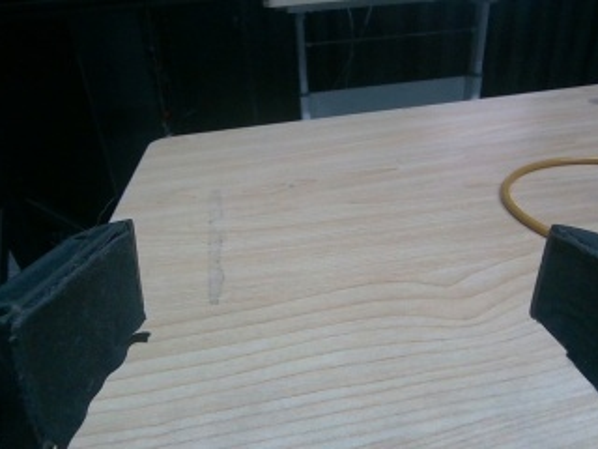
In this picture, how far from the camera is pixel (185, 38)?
169.5cm
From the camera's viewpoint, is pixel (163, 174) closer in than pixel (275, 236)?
no
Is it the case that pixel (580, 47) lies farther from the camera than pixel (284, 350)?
yes
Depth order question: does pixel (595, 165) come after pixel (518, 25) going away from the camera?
no
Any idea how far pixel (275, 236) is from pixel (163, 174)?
17.6cm
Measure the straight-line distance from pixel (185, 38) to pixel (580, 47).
203.6cm
